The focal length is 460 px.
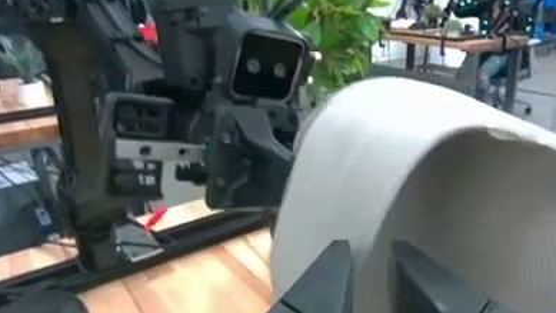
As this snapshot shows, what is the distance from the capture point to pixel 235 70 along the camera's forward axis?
29.5cm

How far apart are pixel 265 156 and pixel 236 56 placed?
72mm

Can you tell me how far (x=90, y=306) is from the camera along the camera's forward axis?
671 mm

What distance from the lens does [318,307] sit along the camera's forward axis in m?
0.07

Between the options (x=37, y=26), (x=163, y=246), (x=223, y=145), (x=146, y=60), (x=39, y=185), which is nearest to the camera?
(x=223, y=145)

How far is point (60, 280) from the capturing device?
708 mm

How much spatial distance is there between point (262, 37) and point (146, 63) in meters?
0.17

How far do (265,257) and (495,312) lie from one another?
704 millimetres

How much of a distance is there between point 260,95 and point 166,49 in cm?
8.4

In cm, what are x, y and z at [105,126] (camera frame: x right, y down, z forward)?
(-9.0, -1.5, 25.9)

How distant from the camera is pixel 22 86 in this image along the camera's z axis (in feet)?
6.68

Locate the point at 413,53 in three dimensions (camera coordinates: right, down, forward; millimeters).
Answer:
(1126, -851, 3795)

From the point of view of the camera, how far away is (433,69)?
373.5 centimetres

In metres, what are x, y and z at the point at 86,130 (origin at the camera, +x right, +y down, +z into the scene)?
(-0.233, -0.031, 0.607)

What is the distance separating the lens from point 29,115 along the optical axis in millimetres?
1711

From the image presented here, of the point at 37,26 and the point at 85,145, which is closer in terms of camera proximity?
the point at 37,26

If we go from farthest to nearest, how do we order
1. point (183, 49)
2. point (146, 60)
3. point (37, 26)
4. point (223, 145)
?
point (37, 26) > point (146, 60) > point (183, 49) > point (223, 145)

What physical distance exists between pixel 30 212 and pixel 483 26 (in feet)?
10.57

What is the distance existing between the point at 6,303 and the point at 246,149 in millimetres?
566

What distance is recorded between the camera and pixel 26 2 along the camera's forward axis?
0.53m

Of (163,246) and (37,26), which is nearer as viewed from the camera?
(37,26)

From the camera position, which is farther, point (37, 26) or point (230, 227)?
point (230, 227)

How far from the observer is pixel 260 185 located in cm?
26.5
